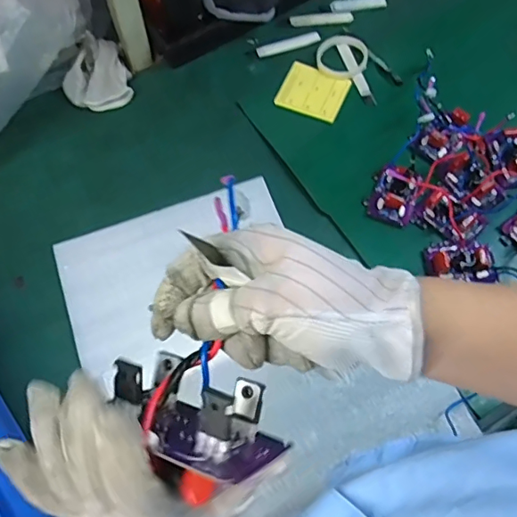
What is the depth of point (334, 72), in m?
0.89
